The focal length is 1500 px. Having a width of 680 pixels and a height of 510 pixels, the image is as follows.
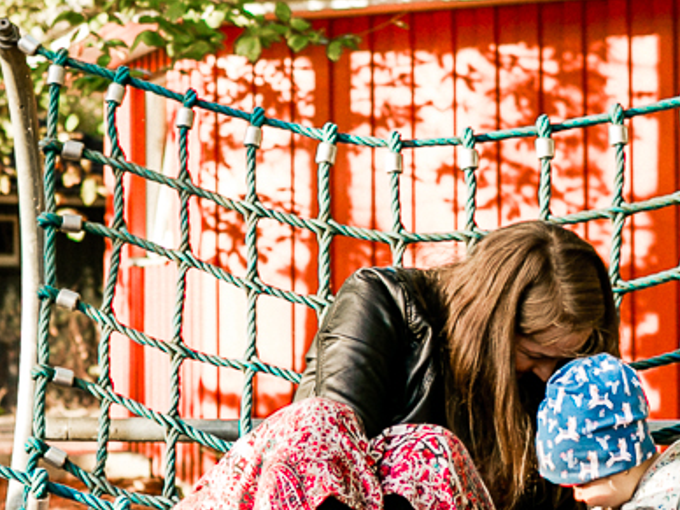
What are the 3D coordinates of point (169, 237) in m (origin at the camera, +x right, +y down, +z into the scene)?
(-1.11, -0.11, 9.71)

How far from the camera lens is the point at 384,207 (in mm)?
8128

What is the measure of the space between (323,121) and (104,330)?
540 centimetres

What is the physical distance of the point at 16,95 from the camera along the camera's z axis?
3.00m

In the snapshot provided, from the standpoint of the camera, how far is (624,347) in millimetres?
7588

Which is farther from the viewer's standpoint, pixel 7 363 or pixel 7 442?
pixel 7 363

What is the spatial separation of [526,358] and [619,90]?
5.21m

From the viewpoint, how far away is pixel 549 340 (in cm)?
271

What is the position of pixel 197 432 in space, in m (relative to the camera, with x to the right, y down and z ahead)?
(-0.27, 0.33, 2.82)

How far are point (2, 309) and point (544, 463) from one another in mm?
13499

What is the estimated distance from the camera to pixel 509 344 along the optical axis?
270cm

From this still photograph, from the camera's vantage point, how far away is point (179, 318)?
3127mm

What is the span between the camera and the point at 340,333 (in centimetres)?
269

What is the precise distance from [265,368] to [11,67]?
78 centimetres

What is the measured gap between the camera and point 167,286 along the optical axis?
31.9 feet

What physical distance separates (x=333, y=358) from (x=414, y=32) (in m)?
5.66

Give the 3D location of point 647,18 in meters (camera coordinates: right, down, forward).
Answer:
(1.54, -1.18, 7.72)

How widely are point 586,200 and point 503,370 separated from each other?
5287 mm

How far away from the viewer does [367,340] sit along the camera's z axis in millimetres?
2674

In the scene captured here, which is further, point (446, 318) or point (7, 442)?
point (7, 442)

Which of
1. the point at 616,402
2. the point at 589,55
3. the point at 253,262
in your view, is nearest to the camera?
the point at 616,402

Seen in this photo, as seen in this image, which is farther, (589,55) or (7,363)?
(7,363)

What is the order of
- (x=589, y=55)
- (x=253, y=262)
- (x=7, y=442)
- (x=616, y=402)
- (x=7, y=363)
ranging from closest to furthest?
(x=616, y=402) → (x=253, y=262) → (x=589, y=55) → (x=7, y=442) → (x=7, y=363)
